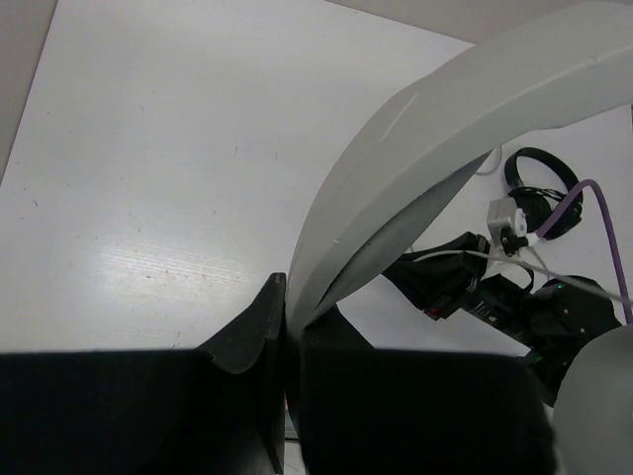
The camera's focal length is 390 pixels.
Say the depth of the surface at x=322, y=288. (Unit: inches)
I'd estimate 3.7 inches.
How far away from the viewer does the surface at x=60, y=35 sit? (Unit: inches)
Looks like 22.9 inches.
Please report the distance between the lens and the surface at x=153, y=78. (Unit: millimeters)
Around 601 millimeters.
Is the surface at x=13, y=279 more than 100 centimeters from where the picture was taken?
no
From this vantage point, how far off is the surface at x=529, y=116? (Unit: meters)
0.071 meters or so.
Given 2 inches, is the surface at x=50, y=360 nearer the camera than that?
yes
